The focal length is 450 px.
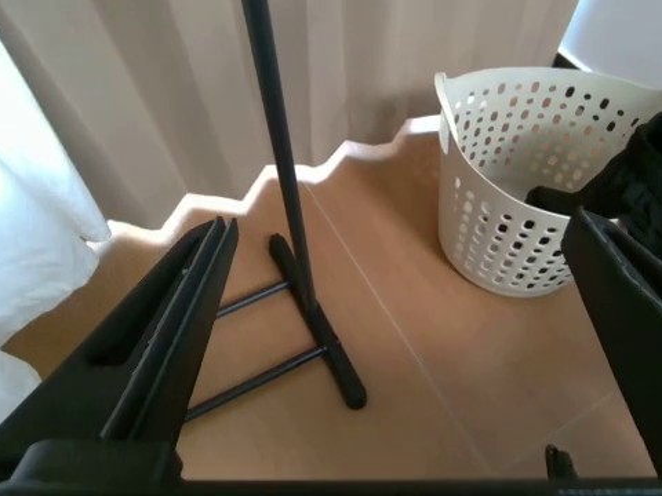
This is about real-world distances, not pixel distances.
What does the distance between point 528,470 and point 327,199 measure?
72.9cm

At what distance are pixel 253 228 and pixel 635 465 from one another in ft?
2.970

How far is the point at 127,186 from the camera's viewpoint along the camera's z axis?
93.3 centimetres

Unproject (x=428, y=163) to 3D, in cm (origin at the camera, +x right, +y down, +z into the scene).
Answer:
(26.2, -22.8, 119.1)

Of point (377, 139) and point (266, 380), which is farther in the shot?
point (377, 139)

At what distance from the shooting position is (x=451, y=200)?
2.714ft

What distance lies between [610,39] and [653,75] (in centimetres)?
15.4

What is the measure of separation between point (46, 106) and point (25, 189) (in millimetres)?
288

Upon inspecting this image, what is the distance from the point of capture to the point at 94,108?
789 mm

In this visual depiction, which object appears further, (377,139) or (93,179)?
(377,139)

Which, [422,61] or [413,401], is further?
[422,61]

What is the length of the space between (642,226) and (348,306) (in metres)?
0.559

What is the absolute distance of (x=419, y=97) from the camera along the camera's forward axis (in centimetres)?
116.0

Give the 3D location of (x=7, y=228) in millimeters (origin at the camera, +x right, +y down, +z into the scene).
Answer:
(-361, -22, 530)

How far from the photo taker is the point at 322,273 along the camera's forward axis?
3.319ft

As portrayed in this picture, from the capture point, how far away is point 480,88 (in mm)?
877

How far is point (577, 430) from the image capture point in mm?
784

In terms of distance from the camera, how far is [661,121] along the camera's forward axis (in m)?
0.668

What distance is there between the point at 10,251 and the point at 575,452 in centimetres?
90.6

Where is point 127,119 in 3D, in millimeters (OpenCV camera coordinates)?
(-369, -236, 849)

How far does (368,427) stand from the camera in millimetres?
816
